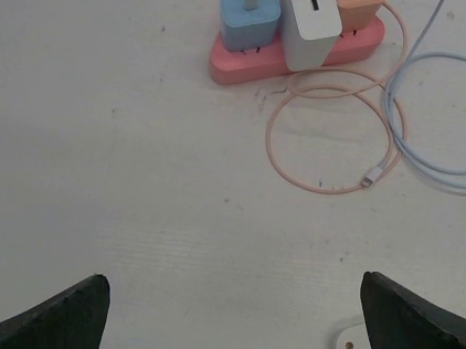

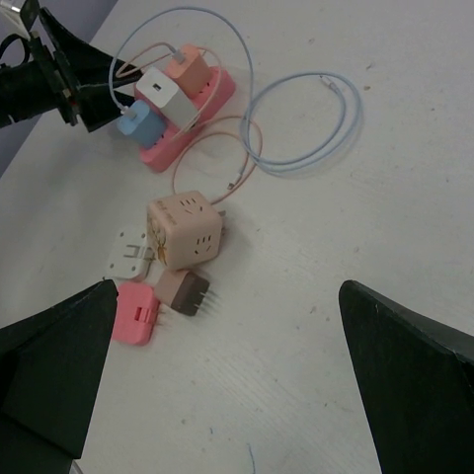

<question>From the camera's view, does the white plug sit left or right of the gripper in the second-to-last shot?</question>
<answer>Right</answer>
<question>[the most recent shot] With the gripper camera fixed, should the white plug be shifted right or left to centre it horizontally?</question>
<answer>Right</answer>
